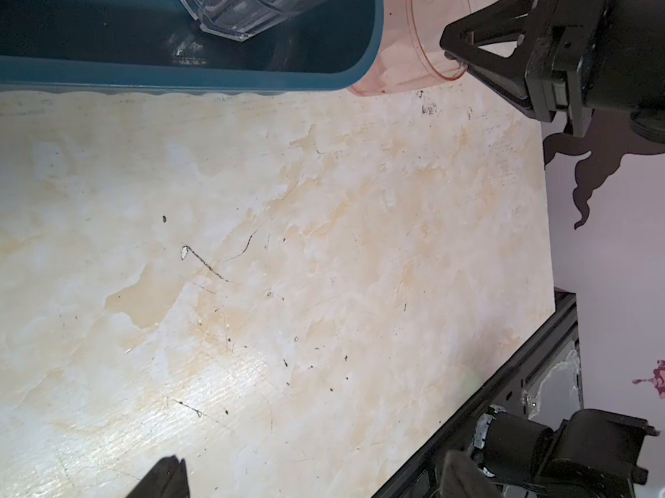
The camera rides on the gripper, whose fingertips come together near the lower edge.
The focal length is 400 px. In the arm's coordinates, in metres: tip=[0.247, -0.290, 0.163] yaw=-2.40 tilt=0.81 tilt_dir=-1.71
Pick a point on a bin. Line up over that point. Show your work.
Bin: at (43, 70)
Going straight down, the gripper lands at: (123, 359)
Gap right in the image ≈ -0.044 m
Gap up in the image ≈ 0.106 m
Image right, in the arm's axes = (cos(yaw), sin(yaw)) = (cos(-2.40), sin(-2.40)) = (-0.737, -0.675)
Image up, in the arm's axes = (-sin(yaw), cos(yaw)) = (0.675, -0.737)
Move = gap right · image right + gap up · image up = -0.044 · (-0.737, -0.675) + 0.106 · (0.675, -0.737) = (0.104, -0.048) m
Target = tip + move = (0.247, -0.290) + (0.104, -0.048) = (0.351, -0.338) m
Distance to move = √(0.104² + (-0.048)²) = 0.115 m
Lined up to begin with (within 0.02 m)? 0.115 ≥ 0.02, so no
